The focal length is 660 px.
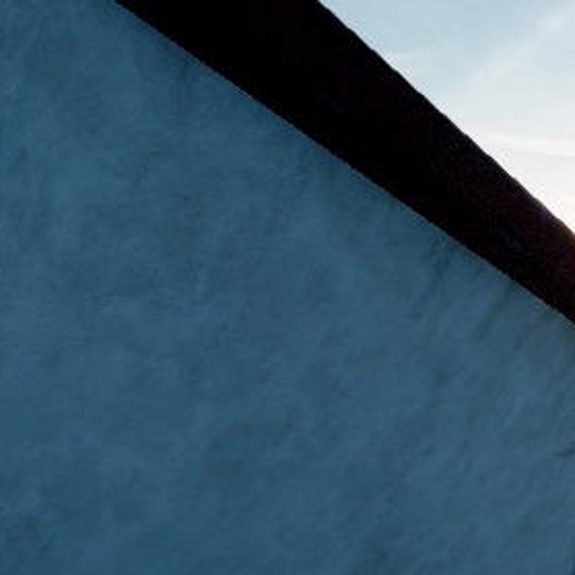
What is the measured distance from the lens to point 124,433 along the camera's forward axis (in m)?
2.07

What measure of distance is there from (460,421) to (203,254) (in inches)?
67.8

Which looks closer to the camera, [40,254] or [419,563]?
[40,254]

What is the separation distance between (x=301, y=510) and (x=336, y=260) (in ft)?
3.74

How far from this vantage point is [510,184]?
98.5 inches

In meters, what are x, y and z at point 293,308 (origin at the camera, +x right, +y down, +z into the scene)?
(0.01, 0.08, 2.28)

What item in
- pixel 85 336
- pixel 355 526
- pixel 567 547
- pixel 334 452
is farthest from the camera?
pixel 567 547

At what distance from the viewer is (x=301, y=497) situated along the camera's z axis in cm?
272

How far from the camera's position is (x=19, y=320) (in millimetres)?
1737

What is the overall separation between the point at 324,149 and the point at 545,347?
5.72 ft

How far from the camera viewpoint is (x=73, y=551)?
214 cm

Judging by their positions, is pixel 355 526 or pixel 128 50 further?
pixel 355 526

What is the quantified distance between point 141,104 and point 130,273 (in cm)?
45

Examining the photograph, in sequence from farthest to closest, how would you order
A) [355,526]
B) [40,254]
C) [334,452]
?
[355,526]
[334,452]
[40,254]

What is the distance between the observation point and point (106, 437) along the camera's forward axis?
2039mm

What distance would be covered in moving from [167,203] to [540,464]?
2.87m

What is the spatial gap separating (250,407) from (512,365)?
1.43 metres

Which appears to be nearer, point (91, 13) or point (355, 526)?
point (91, 13)

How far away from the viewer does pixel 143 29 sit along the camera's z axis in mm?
1667

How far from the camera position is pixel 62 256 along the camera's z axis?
1.75m

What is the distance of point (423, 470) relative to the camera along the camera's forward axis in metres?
3.14

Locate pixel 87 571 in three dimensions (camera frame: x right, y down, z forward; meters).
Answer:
(-0.73, 1.04, 2.21)

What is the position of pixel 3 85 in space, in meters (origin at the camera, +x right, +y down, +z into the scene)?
(-0.65, -0.45, 1.53)
